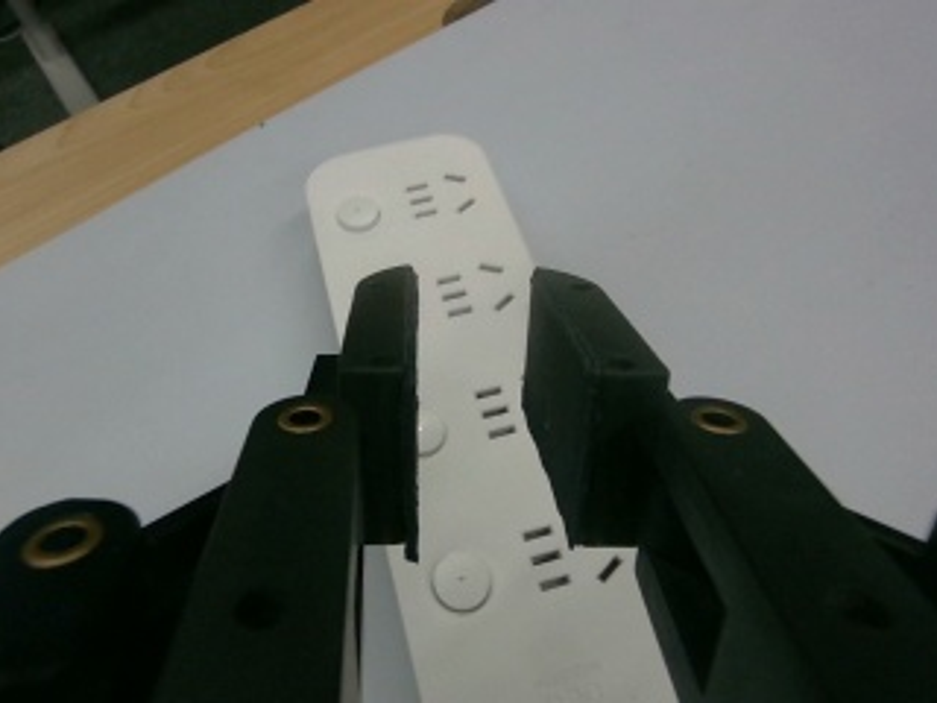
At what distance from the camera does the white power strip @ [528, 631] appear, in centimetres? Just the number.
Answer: 15.1
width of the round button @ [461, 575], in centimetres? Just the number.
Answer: 1.4
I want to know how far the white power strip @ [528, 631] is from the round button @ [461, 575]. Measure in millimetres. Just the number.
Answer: 20
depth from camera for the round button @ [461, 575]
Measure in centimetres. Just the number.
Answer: 15.8
